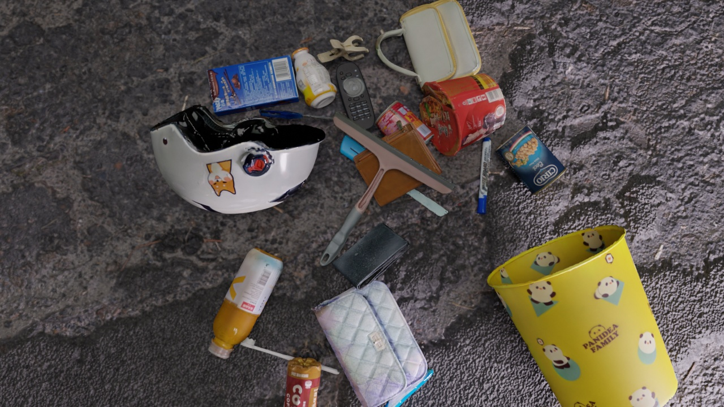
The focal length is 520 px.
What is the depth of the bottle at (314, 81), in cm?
95.5
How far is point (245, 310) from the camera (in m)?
0.855
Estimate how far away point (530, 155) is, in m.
0.914
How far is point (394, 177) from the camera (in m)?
0.903
